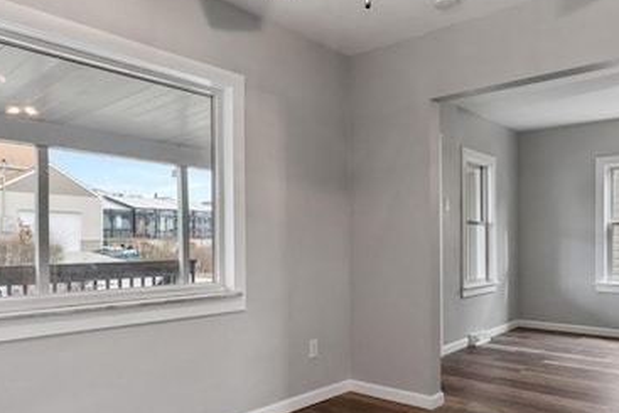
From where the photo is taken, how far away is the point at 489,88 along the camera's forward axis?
3.39 metres

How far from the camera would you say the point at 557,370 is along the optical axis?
449 cm

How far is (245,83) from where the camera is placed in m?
3.28

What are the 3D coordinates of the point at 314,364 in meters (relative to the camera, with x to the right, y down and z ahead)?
(0.04, 1.14, 3.61)

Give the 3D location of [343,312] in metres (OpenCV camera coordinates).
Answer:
(0.25, 0.82, 3.87)

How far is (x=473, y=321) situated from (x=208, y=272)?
3672 mm

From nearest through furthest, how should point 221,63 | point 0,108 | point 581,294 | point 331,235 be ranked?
point 0,108, point 221,63, point 331,235, point 581,294

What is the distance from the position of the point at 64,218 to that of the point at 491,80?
103 inches

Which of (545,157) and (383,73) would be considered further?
(545,157)

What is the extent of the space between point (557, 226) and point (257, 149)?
478 cm

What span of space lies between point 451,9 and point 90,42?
6.86 feet

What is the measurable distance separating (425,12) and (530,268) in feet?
14.8

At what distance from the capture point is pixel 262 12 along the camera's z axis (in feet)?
10.9

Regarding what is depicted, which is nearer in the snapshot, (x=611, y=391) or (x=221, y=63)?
(x=221, y=63)

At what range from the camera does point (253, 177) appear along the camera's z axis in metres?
3.28

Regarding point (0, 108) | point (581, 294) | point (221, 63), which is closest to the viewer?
point (0, 108)

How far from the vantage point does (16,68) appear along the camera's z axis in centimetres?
244

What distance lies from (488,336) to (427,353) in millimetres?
2790

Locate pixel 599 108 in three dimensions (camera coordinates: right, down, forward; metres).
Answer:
(3.07, -1.01, 5.64)

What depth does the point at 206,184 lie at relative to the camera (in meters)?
3.21

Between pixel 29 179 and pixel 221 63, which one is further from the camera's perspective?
pixel 221 63

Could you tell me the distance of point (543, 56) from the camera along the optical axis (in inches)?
123

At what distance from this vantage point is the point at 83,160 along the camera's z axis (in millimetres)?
2658
